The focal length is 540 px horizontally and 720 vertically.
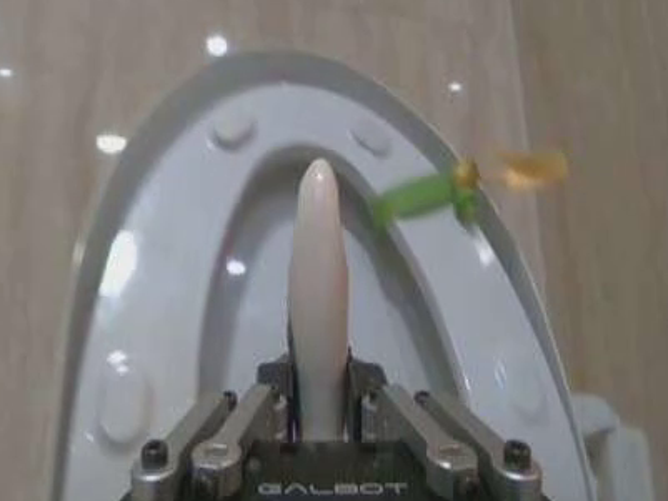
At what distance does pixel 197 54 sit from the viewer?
2.587 ft

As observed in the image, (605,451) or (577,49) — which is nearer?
(605,451)

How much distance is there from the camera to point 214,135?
472 mm

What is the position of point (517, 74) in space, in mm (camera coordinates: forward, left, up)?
(957, -319, 234)

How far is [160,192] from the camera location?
44.2 centimetres

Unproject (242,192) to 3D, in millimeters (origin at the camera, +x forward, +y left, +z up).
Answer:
(460, 80, 38)

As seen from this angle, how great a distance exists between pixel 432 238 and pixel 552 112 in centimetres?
53.4

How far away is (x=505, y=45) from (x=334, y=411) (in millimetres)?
898

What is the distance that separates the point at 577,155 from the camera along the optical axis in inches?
33.65

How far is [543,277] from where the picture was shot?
0.889 m

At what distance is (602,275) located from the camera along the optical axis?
0.809 metres

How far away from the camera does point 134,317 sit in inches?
15.27

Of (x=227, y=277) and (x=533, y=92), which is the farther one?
(x=533, y=92)

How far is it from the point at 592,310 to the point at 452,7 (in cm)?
44.5

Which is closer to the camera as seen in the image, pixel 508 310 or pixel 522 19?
pixel 508 310

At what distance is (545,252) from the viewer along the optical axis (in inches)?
35.64

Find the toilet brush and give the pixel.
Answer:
[315, 287]

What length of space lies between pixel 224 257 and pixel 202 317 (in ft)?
0.171
